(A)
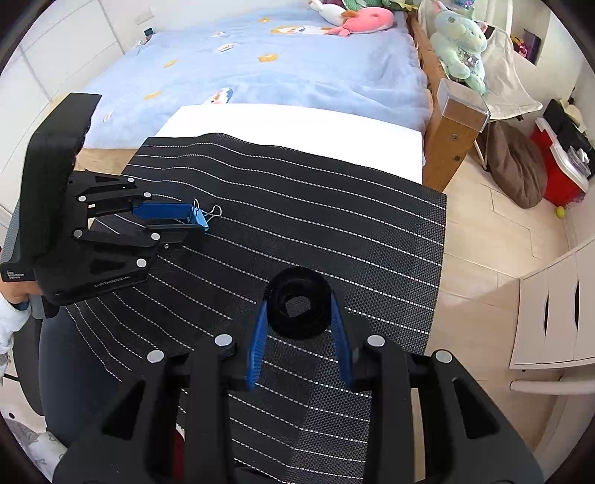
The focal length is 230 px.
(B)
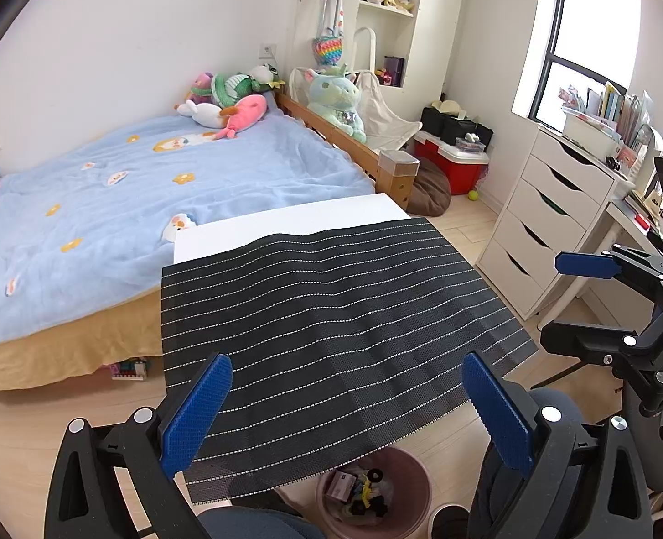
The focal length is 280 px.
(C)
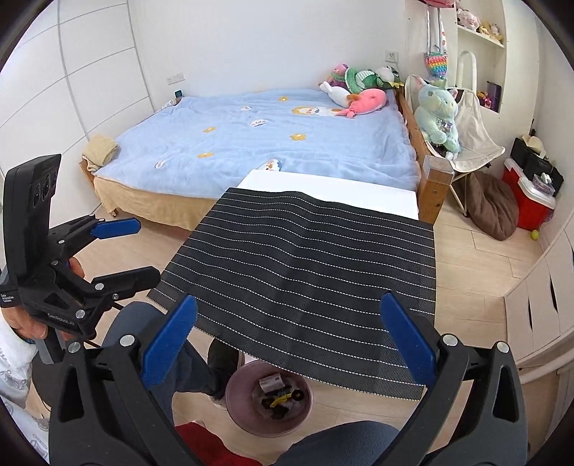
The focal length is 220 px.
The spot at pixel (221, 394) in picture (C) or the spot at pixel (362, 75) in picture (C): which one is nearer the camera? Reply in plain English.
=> That would be the spot at pixel (221, 394) in picture (C).
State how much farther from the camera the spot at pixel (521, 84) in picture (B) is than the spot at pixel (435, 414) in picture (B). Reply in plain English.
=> I'd say 84.6 centimetres.
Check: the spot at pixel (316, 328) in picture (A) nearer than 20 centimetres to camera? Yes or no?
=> yes
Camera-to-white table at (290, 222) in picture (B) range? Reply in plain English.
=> Close to 43.8 centimetres.
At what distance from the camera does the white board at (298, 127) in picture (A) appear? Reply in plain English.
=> About 25.4 centimetres.
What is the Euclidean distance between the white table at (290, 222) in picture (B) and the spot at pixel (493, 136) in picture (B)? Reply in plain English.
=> Straight line: 160.8 centimetres.
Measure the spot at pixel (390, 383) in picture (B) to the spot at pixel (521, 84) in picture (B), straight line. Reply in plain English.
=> approx 177.4 centimetres
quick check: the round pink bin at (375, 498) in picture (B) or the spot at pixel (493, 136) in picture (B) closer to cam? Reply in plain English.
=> It looks like the round pink bin at (375, 498) in picture (B) is nearer.
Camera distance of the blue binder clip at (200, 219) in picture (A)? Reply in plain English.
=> Approximately 19.3 centimetres.
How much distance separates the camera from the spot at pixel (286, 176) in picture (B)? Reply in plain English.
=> Estimated at 69.2 centimetres.
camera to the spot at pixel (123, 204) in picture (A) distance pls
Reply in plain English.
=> Close to 15.1 centimetres.
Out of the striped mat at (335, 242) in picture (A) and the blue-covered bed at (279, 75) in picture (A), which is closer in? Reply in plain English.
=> The nearer one is the striped mat.
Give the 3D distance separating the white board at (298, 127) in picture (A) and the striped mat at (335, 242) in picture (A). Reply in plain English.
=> It's about 15.7 centimetres.
